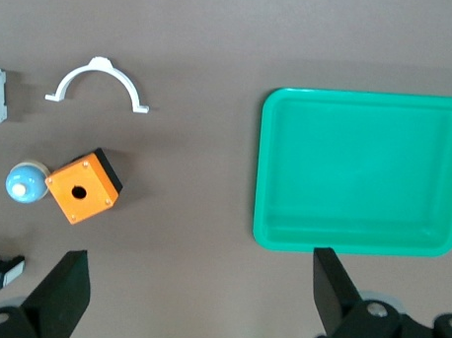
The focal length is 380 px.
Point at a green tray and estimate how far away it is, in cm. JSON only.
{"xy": [268, 174], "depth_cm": 58.0}
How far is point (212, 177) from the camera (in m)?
0.608
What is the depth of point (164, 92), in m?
0.576
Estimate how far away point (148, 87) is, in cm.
57.4
